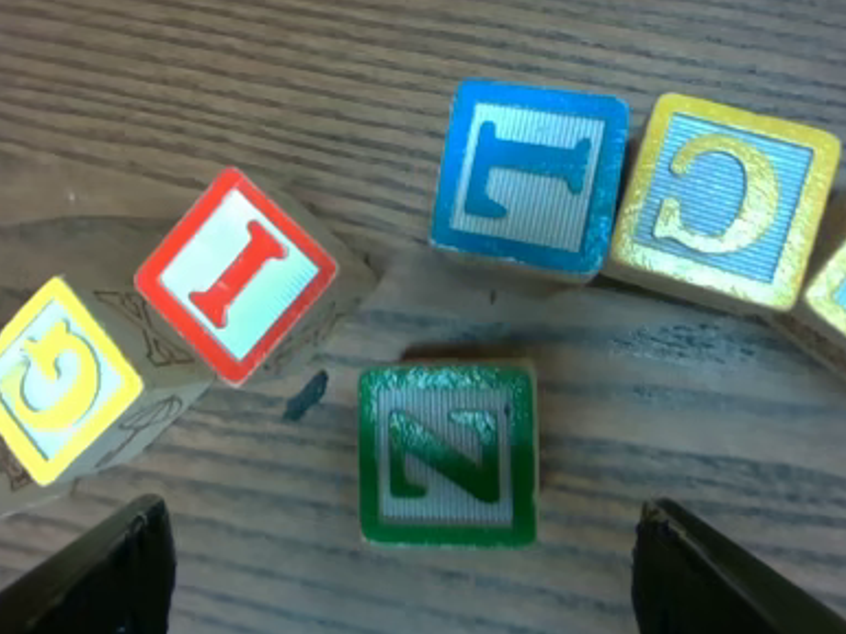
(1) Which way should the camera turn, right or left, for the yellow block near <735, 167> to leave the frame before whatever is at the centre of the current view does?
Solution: left
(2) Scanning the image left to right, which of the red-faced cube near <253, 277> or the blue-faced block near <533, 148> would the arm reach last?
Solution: the blue-faced block
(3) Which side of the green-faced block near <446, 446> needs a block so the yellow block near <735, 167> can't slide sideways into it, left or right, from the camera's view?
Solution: right
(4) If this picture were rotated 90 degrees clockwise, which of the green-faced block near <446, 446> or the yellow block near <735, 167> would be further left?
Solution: the green-faced block
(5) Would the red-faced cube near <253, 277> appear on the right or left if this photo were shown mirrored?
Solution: right
